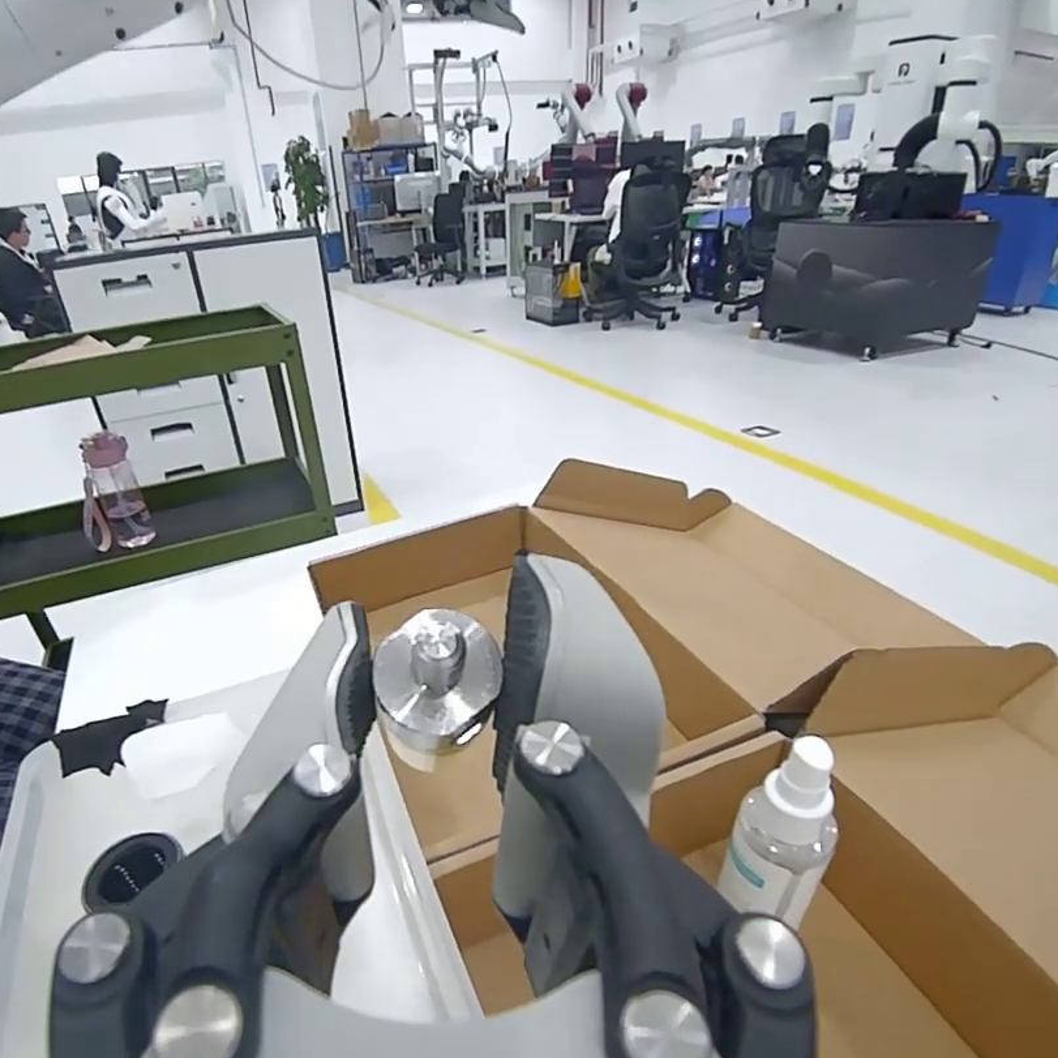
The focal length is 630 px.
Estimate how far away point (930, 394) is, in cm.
284.7
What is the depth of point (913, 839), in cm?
27.9
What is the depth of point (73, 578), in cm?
103.1
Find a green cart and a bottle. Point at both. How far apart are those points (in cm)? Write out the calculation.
Green cart: at (82, 390), depth ≈ 89.3 cm
Bottle: at (782, 832), depth ≈ 25.1 cm
Difference across the image ≈ 79.2 cm
Depth difference = 89.3 − 25.1 = 64.2 cm
Total distance = √(difference across the image² + depth difference²) = √(79.2² + 64.2²) = 102.0 cm
